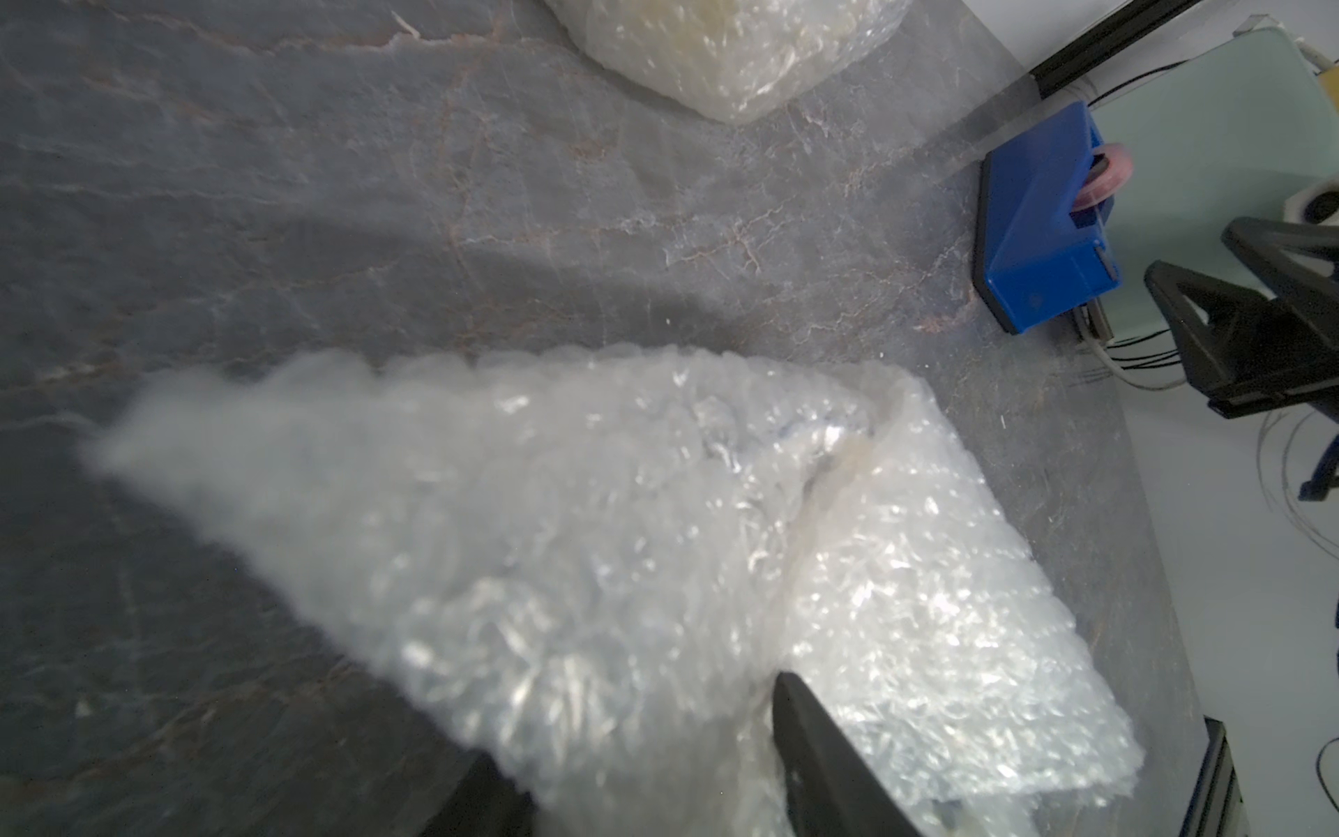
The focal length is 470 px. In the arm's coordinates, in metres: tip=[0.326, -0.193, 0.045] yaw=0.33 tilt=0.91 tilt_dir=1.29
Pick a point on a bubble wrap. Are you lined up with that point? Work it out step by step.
Bubble wrap: at (727, 56)
Spot straight below the gripper: (581, 652)
Error right in the image ≈ 0.011 m
Error up in the image ≈ 0.143 m
Image right, in the arm's axes = (cos(yaw), sin(yaw)) = (cos(0.33), sin(0.33)) = (0.946, 0.324)
Image up, in the arm's axes = (-sin(yaw), cos(yaw)) = (-0.324, 0.946)
Move = error right · image right + error up · image up = 0.011 · (0.946, 0.324) + 0.143 · (-0.324, 0.946) = (-0.036, 0.139) m
New position = tip + move = (0.326, -0.193) + (-0.036, 0.139) = (0.290, -0.054) m
Distance to move = √((-0.036)² + 0.139²) = 0.144 m
Lined up (within 0.02 m)? 0.144 ≥ 0.02, so no
